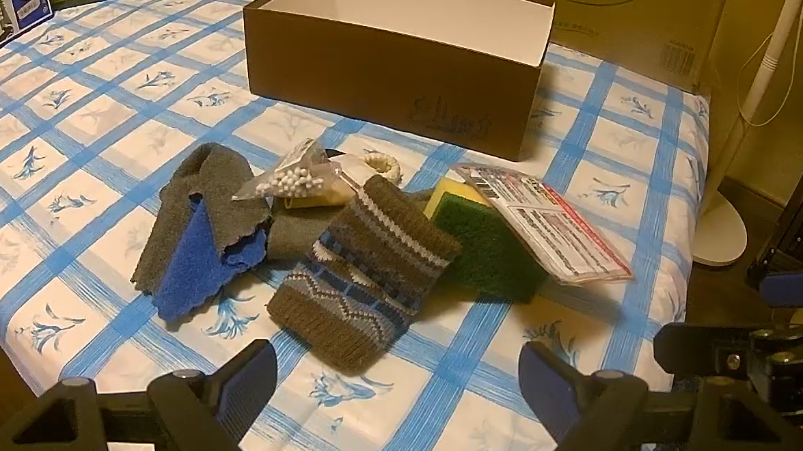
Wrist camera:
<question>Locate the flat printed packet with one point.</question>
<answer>[551, 221]</answer>
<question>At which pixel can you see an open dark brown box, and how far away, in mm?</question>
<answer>[400, 64], 519 millimeters</answer>
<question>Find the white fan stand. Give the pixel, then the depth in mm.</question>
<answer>[769, 62], 855 millimeters</answer>
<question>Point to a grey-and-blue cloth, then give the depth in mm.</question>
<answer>[200, 229], 402 millimeters</answer>
